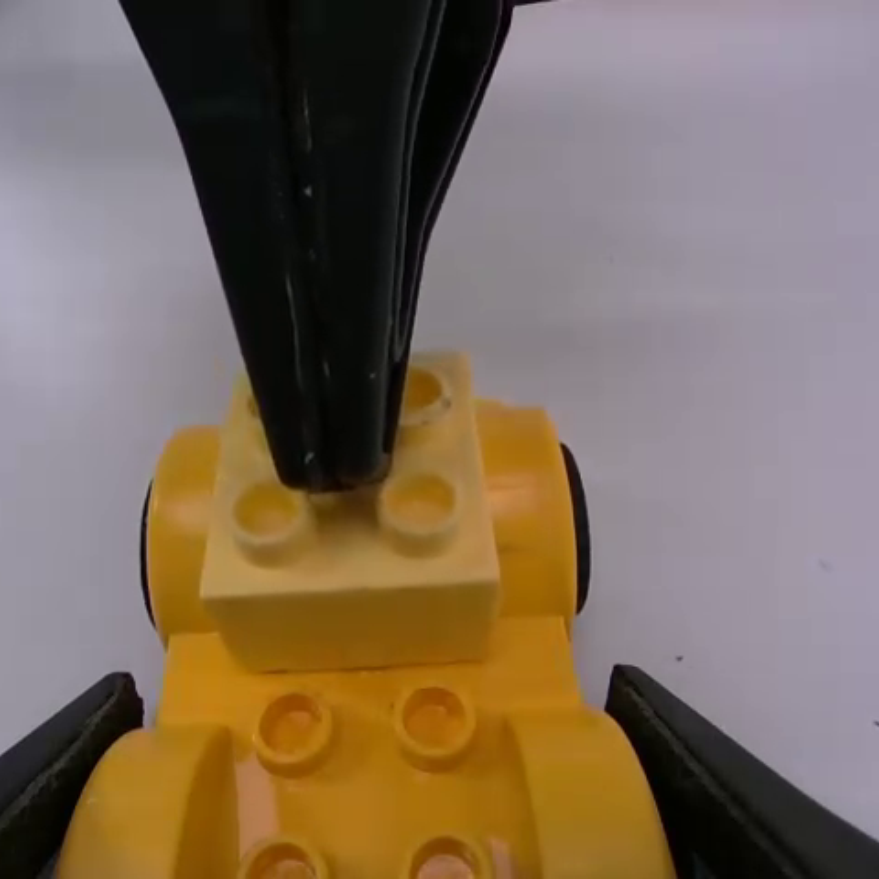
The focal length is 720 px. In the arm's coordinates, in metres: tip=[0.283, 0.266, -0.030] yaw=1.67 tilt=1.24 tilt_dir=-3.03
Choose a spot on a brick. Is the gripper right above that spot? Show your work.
Brick: pixel (359, 618)
Spot straight below the gripper: (375, 711)
Offset right in the picture ≈ -0.001 m
Offset up in the picture ≈ 0.002 m
Picture right, in the arm's axes = (cos(yaw), sin(yaw)) = (cos(1.67), sin(1.67)) = (-0.099, 0.995)
Picture up, in the arm's axes = (-sin(yaw), cos(yaw)) = (-0.995, -0.099)
Move = offset right * picture right + offset up * picture up = -0.001 * (-0.099, 0.995) + 0.002 * (-0.995, -0.099) = (-0.002, -0.001) m
Target = tip + move = (0.283, 0.266) + (-0.002, -0.001) = (0.281, 0.265) m
Length of the move = sqrt((-0.002)^2 + (-0.001)^2) = 0.002 m
Lined up (within 0.02 m)? 0.002 < 0.02, so yes
